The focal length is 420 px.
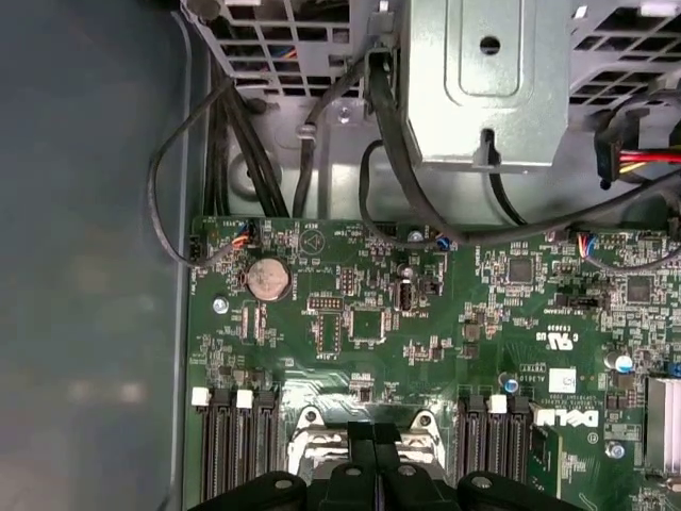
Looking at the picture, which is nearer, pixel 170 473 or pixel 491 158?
pixel 491 158

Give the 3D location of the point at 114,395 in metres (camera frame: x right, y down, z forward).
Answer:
(-0.079, 0.047, 0.148)

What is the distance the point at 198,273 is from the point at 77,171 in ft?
0.300

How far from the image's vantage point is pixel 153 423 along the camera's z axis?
180 mm

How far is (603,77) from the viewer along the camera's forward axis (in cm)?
18.0

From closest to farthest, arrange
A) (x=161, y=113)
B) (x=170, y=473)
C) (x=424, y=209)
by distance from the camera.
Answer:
(x=424, y=209) → (x=161, y=113) → (x=170, y=473)

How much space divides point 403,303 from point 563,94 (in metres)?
0.105

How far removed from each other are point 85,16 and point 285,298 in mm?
133

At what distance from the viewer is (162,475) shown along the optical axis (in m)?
0.190

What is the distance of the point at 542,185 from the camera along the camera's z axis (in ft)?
0.717

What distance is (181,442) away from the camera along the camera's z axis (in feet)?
0.670

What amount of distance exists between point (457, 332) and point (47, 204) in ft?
0.565

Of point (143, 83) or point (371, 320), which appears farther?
point (371, 320)

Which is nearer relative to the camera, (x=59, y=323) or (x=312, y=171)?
(x=59, y=323)

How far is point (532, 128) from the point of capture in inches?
4.89

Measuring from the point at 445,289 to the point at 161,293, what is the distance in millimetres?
131

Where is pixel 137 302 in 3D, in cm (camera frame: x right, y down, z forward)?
(-7.8, 1.6, 16.3)

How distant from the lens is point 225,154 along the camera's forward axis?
0.224 meters

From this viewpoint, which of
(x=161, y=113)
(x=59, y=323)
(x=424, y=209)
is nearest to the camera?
(x=59, y=323)

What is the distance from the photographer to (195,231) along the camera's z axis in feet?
0.679

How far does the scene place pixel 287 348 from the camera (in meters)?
0.207

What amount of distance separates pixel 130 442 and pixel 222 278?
81 mm

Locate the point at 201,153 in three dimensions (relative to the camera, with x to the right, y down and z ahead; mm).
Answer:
(-72, -57, 220)
